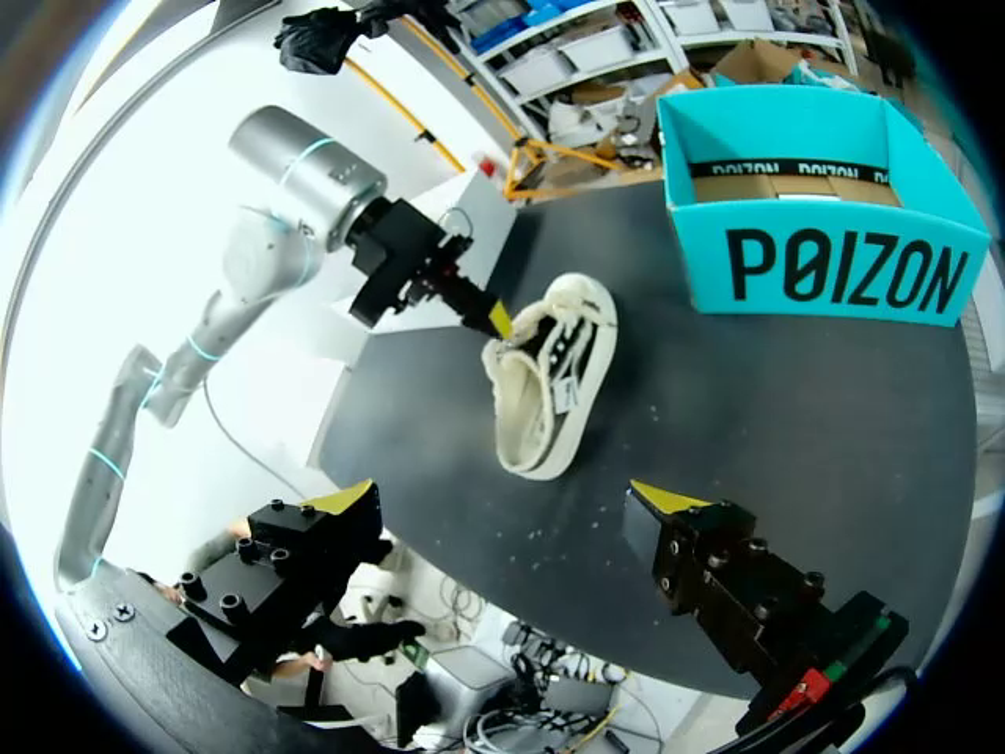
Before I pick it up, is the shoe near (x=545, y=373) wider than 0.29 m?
No

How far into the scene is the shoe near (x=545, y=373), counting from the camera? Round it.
13 in

